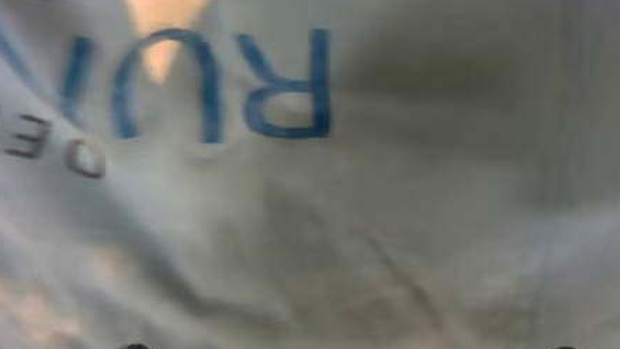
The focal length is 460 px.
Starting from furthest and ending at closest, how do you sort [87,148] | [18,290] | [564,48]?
1. [18,290]
2. [87,148]
3. [564,48]

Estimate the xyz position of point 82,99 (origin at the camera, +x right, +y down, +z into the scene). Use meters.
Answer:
(-0.073, -0.024, 0.154)

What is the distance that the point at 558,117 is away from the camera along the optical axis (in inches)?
4.74

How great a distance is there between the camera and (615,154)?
119 millimetres

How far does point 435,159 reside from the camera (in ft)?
0.432

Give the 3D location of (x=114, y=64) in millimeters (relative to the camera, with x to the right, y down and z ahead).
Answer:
(-60, -34, 148)

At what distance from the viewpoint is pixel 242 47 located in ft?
0.450

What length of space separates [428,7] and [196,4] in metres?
0.066

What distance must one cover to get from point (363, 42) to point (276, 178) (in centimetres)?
4.8

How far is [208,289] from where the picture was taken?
0.531 ft

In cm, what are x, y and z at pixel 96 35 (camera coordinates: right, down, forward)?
(-6.5, -4.2, 14.7)

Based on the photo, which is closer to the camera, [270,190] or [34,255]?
[270,190]

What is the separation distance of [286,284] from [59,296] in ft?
0.297

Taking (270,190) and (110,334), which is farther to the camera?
(110,334)

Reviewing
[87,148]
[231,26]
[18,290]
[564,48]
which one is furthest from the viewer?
[18,290]

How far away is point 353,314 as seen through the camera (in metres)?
0.151

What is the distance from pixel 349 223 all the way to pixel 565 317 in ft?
0.243

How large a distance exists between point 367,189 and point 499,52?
53 millimetres

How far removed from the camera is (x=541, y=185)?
0.413 feet

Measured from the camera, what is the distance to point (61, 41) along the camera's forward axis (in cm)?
15.1

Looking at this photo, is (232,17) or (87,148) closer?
(232,17)

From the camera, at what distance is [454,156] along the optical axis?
130mm

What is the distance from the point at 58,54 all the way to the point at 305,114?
0.267 ft
